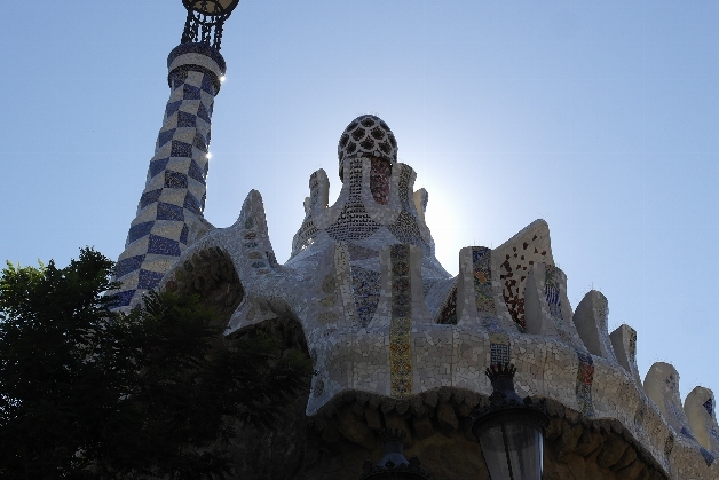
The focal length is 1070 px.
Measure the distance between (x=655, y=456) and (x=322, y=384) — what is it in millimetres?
2324

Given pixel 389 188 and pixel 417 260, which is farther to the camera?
pixel 389 188

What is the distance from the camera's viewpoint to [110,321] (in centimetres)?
658

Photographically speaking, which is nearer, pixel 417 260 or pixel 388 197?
pixel 417 260

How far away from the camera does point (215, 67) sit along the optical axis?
49.3 ft

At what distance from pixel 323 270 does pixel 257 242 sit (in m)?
1.10

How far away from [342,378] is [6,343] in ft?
6.80

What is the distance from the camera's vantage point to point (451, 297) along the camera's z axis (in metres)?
7.81

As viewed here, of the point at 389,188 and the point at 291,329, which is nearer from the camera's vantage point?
the point at 291,329

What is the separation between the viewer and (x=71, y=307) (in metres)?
5.85

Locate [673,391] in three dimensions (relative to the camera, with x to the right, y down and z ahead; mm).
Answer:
(2561, 1232, 8712)

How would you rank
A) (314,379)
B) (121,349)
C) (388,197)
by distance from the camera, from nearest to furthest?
(121,349) → (314,379) → (388,197)

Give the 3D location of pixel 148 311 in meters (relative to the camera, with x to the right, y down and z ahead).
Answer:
(-1.27, 0.43, 6.49)

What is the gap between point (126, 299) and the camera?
11491 mm

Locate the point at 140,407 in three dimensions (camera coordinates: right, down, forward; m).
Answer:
(-1.15, 0.88, 5.69)

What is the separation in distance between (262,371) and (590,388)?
2.12 metres

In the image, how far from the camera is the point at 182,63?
14872mm

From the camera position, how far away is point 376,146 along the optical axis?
33.8 feet

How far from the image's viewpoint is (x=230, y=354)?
19.7 feet

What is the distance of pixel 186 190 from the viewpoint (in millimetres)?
13232

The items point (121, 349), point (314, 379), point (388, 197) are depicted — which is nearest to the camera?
point (121, 349)

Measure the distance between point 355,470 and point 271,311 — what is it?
1.65 meters

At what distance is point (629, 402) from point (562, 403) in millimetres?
641
